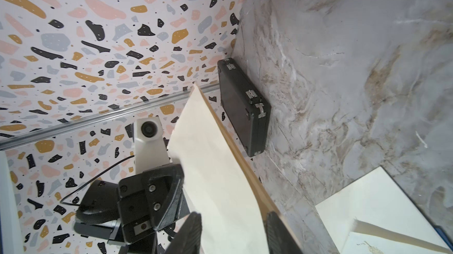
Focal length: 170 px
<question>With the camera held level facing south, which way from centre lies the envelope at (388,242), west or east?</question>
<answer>West.</answer>
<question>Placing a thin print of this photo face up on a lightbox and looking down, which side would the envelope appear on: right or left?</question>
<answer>Right.</answer>
